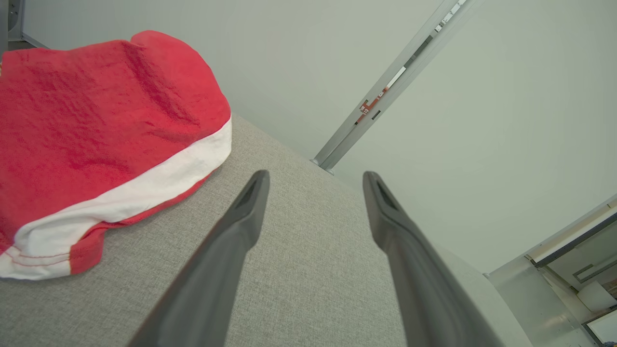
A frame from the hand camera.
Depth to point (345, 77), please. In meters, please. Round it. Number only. 0.67
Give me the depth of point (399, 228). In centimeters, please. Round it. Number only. 8
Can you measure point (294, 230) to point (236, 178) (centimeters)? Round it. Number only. 10
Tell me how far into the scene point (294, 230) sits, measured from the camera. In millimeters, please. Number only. 296
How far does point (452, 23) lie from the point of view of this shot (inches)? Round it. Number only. 24
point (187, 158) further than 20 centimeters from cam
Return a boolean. True
